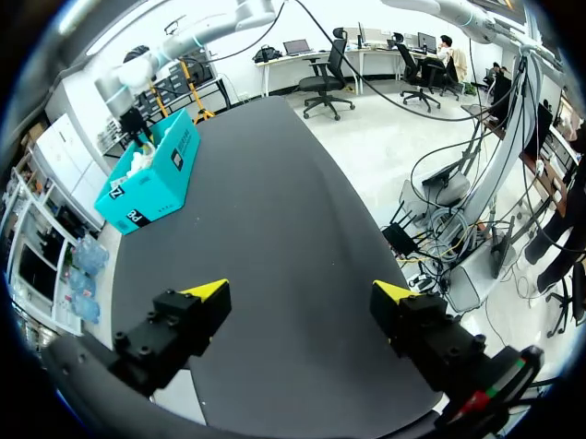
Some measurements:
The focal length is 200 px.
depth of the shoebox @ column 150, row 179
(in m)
0.361 m
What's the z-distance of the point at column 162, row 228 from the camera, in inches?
17.1 in
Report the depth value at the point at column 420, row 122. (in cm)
178.0 cm
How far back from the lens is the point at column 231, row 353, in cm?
24.5 cm
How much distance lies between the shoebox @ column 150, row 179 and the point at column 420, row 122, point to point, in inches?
102.4 in
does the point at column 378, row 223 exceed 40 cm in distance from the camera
yes
